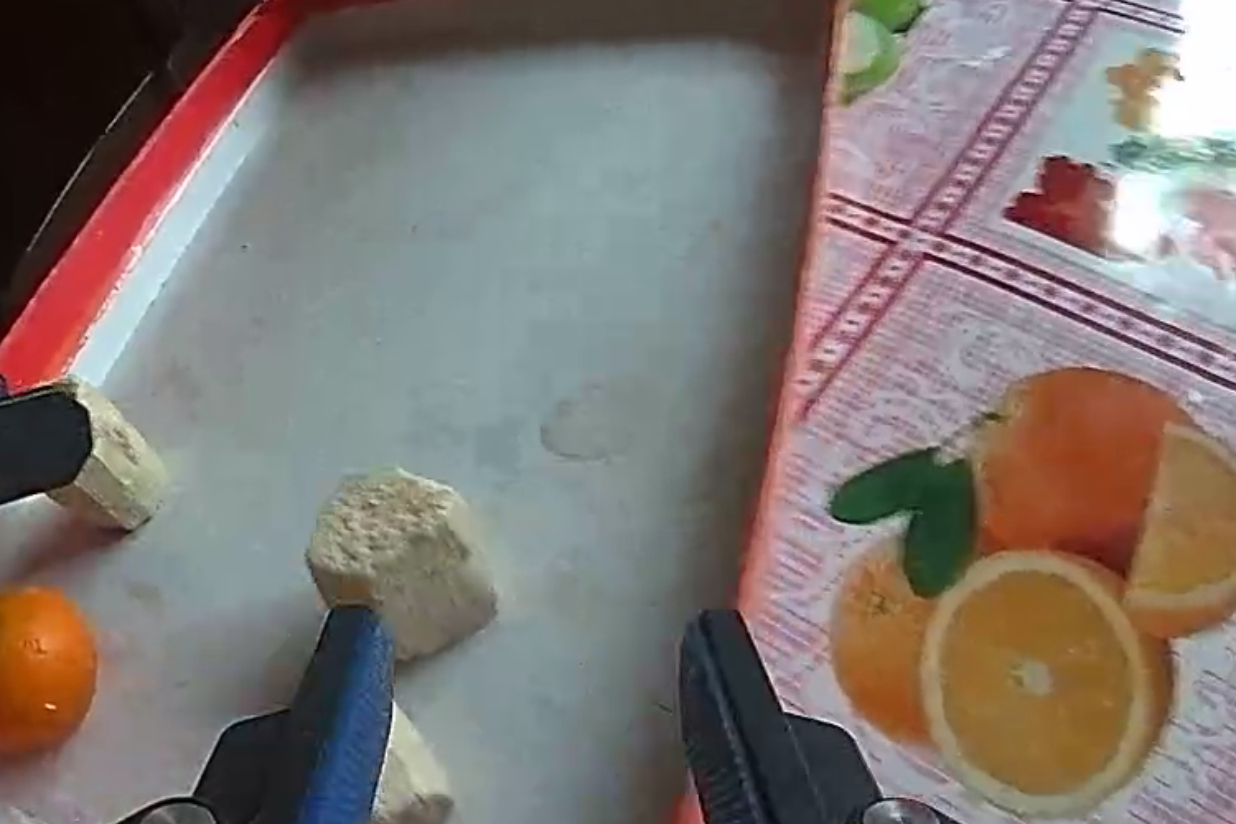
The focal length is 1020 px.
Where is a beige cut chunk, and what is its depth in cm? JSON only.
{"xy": [396, 544], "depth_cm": 17.1}
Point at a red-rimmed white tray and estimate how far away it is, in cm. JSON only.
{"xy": [478, 216], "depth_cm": 27.2}
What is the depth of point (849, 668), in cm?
16.5
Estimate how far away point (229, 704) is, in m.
0.195
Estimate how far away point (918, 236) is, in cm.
22.3
